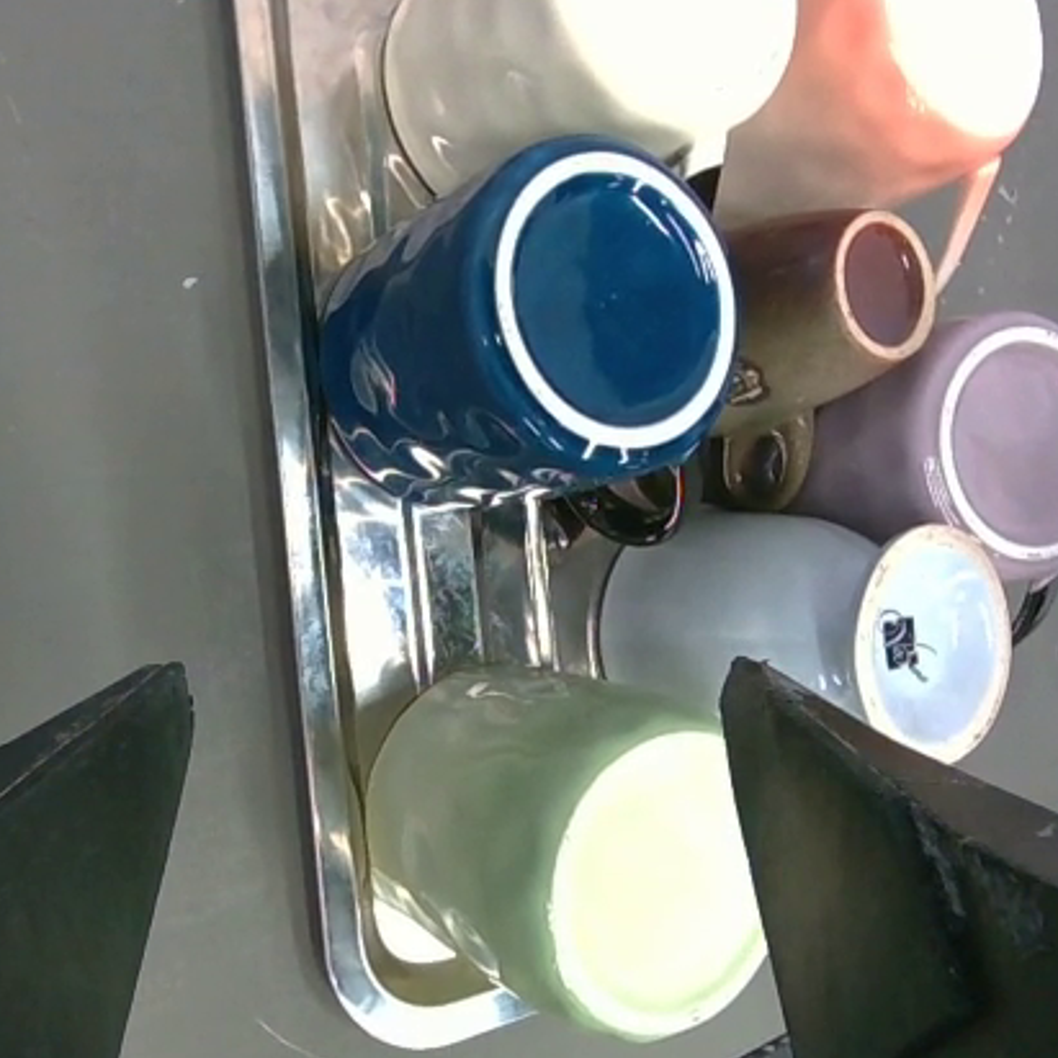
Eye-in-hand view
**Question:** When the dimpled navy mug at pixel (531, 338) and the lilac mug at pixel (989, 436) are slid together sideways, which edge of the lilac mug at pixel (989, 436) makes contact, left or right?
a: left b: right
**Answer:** a

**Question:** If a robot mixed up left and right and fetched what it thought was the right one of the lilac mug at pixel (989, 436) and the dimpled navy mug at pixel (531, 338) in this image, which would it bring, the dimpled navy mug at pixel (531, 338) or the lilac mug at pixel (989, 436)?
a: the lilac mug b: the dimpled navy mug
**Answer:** b

